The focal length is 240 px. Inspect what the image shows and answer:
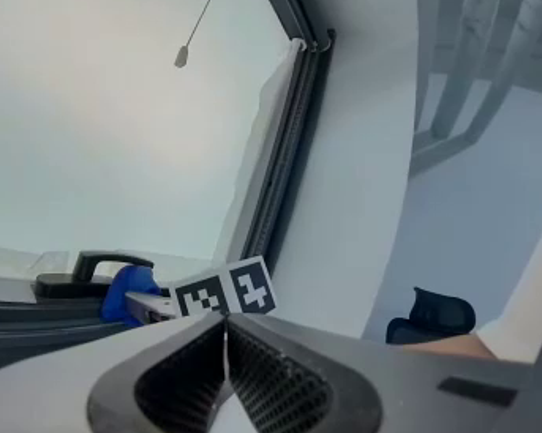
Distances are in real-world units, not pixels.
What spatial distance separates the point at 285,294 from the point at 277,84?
547mm

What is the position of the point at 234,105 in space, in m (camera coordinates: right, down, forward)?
(-0.073, -0.241, 0.476)

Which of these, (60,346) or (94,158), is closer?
(60,346)

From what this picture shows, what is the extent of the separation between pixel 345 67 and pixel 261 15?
29.5 centimetres

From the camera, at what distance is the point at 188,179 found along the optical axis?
16.47 inches

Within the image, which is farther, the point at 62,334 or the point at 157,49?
the point at 157,49

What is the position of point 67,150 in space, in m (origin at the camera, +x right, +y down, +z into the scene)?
(-0.242, -0.076, 0.215)

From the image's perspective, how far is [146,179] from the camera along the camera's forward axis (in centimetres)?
33.4

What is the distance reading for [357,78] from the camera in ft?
2.014

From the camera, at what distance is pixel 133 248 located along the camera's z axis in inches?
13.60

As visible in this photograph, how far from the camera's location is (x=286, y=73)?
1.969 ft

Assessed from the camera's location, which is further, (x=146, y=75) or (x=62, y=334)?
(x=146, y=75)

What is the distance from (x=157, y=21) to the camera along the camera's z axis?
0.852 ft

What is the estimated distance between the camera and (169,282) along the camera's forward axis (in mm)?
442

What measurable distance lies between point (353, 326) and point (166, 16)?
70.1cm

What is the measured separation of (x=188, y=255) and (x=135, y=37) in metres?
0.406

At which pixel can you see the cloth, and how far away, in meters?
(122, 296), 0.276 meters

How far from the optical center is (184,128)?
373 mm
